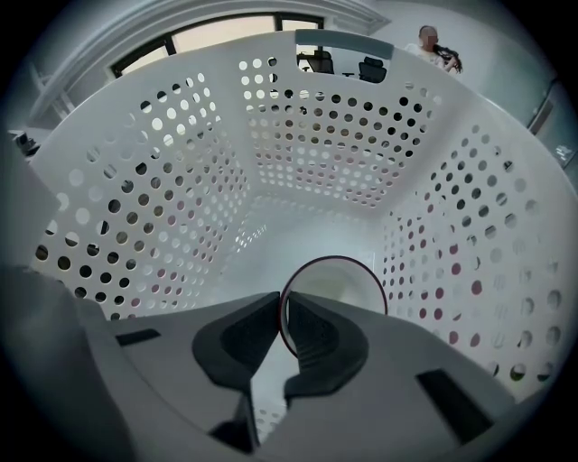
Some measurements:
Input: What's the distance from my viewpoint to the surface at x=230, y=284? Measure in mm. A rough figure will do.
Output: roughly 171 millimetres
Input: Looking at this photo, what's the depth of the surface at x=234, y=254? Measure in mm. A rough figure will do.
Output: roughly 189 millimetres
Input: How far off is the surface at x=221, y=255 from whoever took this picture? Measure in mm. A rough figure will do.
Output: roughly 180 millimetres
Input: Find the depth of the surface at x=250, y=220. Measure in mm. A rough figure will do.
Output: roughly 209 millimetres
